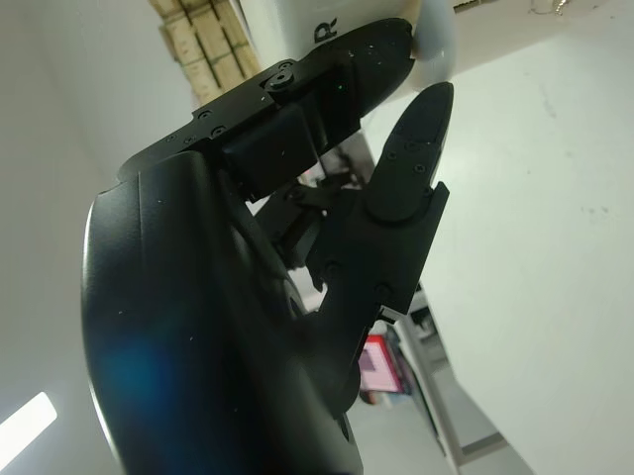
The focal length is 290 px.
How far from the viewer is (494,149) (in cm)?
27.0

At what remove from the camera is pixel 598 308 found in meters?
0.23

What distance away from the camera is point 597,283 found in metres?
0.23

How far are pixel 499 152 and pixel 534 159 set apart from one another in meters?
0.04

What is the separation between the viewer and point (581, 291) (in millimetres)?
245

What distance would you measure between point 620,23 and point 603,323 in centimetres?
22.1

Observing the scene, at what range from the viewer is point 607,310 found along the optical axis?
8.89 inches

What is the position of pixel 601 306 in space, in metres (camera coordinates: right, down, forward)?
(0.234, 0.061, 0.230)

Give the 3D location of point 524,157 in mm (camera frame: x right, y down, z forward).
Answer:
(178, -59, 242)

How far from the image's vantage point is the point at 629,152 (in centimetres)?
16.6

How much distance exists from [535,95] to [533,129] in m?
0.03

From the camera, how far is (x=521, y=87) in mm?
217

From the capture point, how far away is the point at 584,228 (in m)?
0.22

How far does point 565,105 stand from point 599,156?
40 mm

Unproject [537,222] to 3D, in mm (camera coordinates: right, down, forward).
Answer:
(201, -7, 258)

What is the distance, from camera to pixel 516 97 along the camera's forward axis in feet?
0.74
